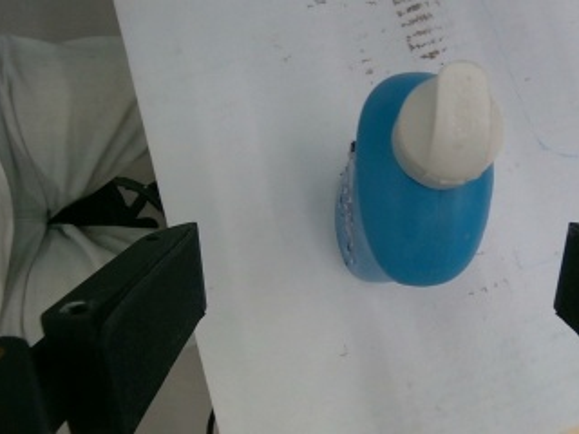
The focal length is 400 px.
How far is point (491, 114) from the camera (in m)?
0.11
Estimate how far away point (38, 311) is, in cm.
37.8
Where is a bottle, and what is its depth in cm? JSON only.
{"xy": [417, 176], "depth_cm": 12.4}
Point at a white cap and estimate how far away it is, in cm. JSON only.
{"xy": [449, 129], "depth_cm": 11.0}
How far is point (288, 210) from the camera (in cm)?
30.4
